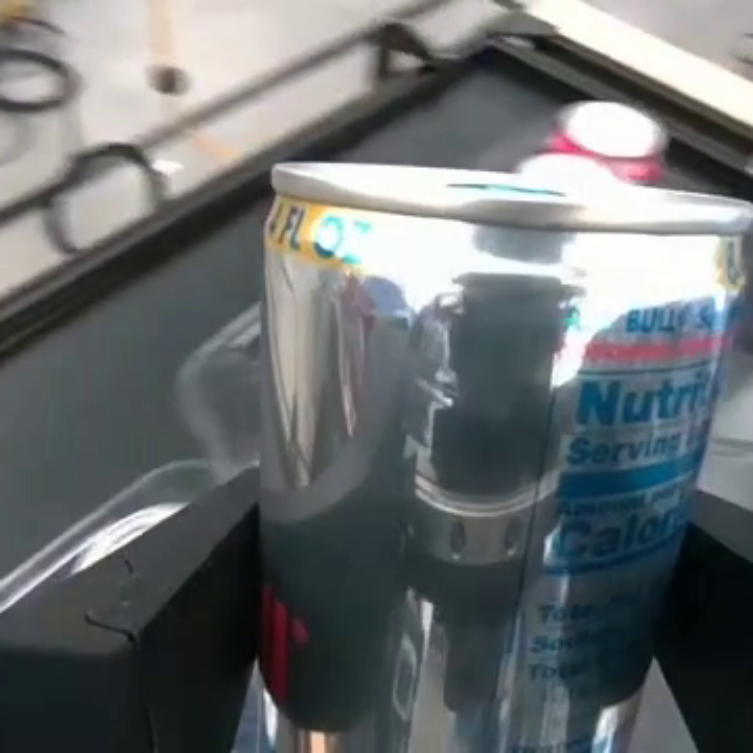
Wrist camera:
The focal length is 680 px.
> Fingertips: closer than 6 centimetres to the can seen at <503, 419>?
yes
